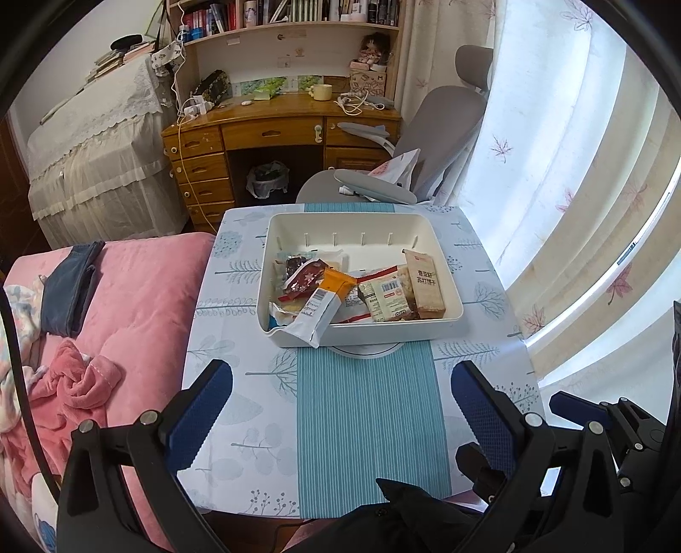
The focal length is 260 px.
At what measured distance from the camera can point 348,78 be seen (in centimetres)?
118.8

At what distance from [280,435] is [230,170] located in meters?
1.29

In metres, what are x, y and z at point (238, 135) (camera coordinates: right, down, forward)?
(-0.472, -0.718, 1.012)

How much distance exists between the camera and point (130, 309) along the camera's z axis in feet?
1.90

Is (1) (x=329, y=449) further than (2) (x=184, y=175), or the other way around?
(2) (x=184, y=175)

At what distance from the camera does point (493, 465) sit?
6.4 centimetres

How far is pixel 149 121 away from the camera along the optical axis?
2.914ft

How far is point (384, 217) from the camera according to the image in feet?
1.66

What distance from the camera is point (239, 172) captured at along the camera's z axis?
1312 millimetres

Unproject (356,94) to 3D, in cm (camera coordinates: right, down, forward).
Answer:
(9.4, -102.8, 111.3)

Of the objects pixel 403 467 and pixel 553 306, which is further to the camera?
pixel 553 306

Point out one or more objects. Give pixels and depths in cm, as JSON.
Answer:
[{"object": "table", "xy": [238, 409], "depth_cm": 35.5}]

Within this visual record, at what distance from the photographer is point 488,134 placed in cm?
45.8

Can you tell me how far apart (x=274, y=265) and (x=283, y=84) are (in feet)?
4.69

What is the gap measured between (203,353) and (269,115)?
3.410 feet

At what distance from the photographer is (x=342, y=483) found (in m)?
0.30

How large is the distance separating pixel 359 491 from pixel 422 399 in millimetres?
176
